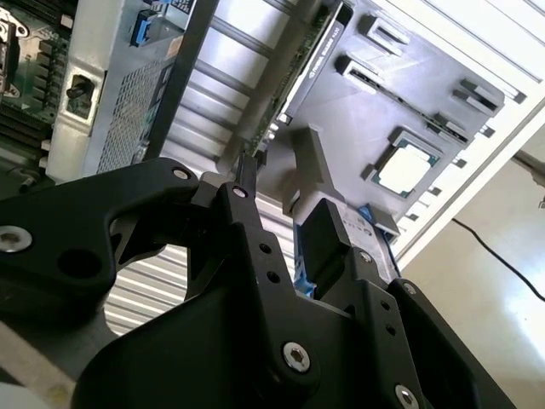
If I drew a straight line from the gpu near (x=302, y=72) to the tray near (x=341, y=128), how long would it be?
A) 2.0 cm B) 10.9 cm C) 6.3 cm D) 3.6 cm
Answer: B
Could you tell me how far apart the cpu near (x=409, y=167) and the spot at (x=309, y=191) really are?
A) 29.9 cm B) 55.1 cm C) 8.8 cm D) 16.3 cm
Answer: D
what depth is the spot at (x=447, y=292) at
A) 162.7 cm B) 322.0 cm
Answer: A
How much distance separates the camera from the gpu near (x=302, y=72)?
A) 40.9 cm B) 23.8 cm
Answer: B
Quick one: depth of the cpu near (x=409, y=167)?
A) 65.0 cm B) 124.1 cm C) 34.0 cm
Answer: C
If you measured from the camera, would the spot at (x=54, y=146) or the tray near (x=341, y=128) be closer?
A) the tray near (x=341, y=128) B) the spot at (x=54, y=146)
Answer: B
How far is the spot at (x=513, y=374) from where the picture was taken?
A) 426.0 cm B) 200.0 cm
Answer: B
